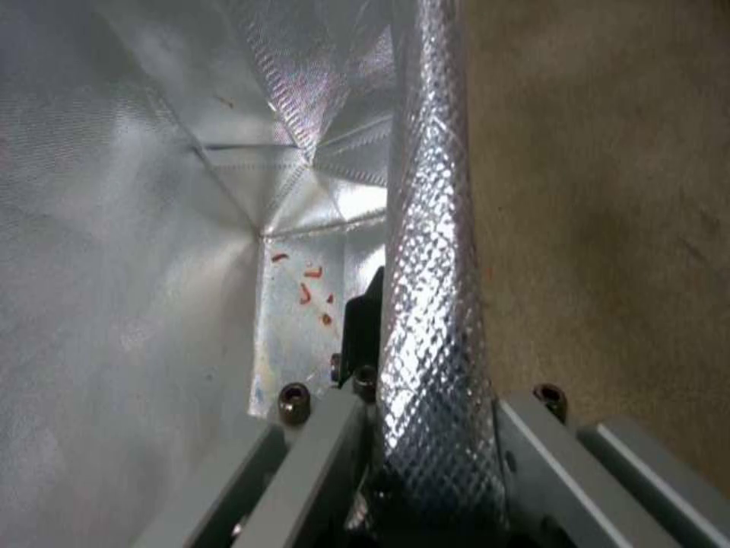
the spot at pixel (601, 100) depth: 0.754 meters
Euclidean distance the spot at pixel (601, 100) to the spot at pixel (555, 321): 0.421 meters
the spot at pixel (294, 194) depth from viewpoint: 0.305 meters
